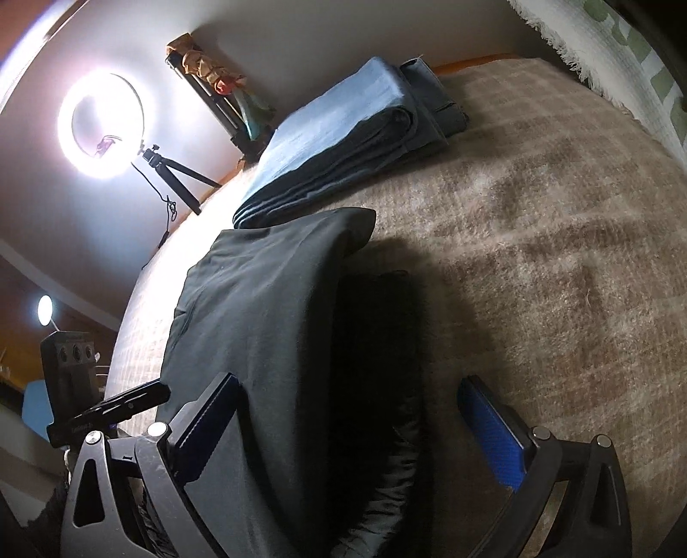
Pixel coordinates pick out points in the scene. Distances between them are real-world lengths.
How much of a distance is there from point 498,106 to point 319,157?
0.187 m

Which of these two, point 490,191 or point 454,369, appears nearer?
point 454,369

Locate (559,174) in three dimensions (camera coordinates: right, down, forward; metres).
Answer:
(0.142, -0.080, 0.120)

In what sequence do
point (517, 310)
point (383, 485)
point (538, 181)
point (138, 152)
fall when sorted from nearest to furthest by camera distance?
point (383, 485), point (517, 310), point (538, 181), point (138, 152)

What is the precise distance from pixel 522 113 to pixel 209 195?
1.926 ft

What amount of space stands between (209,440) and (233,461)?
34 mm

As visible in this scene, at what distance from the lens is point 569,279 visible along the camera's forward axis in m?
0.097

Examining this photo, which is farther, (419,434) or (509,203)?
(509,203)

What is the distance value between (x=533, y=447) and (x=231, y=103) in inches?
20.76

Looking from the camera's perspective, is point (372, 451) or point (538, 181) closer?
point (372, 451)

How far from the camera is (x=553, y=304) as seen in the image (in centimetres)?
9.7

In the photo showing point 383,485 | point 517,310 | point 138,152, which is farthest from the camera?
point 138,152

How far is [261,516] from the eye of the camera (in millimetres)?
75

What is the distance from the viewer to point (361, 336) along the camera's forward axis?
127 millimetres

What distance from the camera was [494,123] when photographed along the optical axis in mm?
170

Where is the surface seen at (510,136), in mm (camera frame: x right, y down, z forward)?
(132, -128, 156)

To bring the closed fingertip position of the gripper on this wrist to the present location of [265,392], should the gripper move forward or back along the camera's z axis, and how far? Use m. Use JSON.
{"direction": "back", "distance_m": 0.025}

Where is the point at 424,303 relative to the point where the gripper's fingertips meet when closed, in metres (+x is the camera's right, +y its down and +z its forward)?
(0.040, -0.032, 0.006)

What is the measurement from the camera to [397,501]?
3.12 inches

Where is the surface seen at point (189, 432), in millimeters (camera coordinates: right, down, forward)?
(-51, 44, 67)

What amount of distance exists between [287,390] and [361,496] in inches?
2.16

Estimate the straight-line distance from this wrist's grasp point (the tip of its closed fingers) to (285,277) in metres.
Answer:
0.055

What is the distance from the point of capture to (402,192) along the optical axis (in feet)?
0.605

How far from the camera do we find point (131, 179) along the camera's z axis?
456 millimetres

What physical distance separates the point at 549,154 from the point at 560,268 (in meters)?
0.101

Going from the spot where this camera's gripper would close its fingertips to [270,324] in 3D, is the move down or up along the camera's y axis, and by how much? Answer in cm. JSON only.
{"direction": "up", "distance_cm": 2.3}

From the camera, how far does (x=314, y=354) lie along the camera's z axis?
0.342 ft
